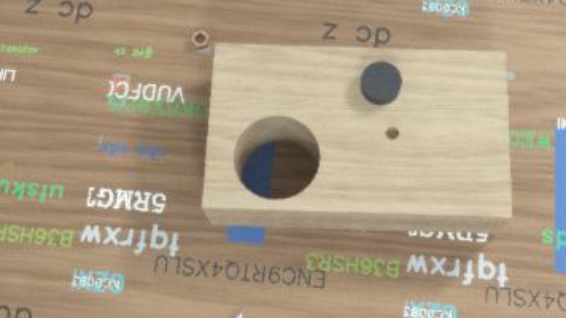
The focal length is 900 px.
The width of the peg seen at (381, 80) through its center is 22 millimeters.
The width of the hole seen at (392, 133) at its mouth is 7 millimeters.
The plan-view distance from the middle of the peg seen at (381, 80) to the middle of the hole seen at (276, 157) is 68 millimeters.
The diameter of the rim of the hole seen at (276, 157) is 46 millimeters.
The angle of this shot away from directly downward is 15 degrees.
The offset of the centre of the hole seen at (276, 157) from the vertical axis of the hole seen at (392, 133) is 62 millimeters.
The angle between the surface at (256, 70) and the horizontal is 0 degrees.
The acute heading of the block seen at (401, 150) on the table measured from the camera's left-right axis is 3 degrees.
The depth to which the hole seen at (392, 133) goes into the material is 5 millimeters.
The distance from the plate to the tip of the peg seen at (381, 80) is 9 millimeters.
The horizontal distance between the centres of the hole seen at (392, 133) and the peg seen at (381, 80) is 27 millimeters.
